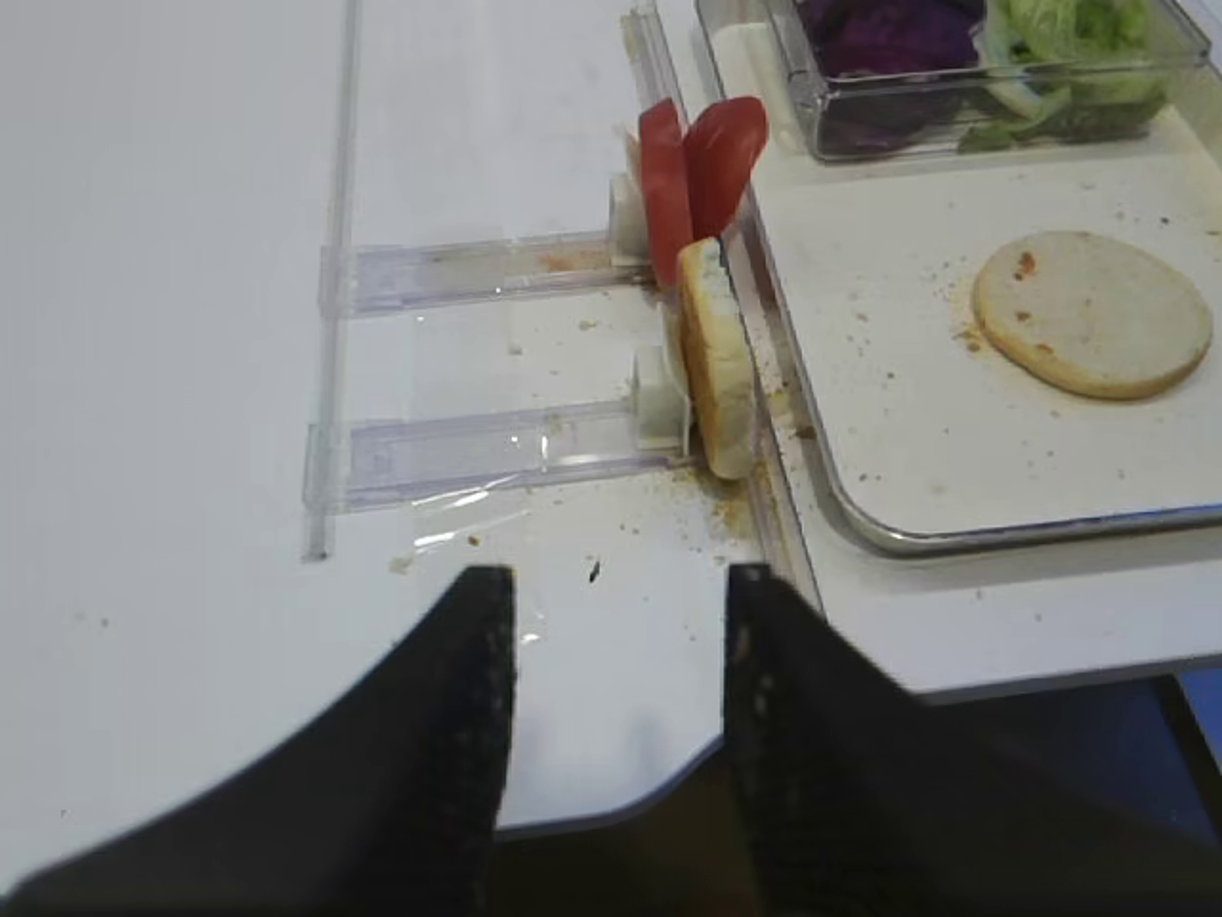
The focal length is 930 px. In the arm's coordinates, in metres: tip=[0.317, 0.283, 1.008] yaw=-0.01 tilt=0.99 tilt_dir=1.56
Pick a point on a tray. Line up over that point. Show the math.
Tray: at (951, 453)
Going straight down, the gripper lands at: (615, 897)
Error right in the image: about 0.134 m
Error up in the image: about 0.154 m
Image right, in the arm's axes = (cos(yaw), sin(yaw)) = (cos(-0.01), sin(-0.01)) = (1.000, -0.010)
Image up, in the arm's axes = (-sin(yaw), cos(yaw)) = (0.010, 1.000)
Move = error right * image right + error up * image up = 0.134 * (1.000, -0.010) + 0.154 * (0.010, 1.000) = (0.136, 0.153) m
Target = tip + move = (0.317, 0.283) + (0.136, 0.153) = (0.453, 0.436) m
Distance to move = sqrt(0.136^2 + 0.153^2) = 0.205 m
Lined up before moving (within 0.02 m)? 0.205 >= 0.02, so no
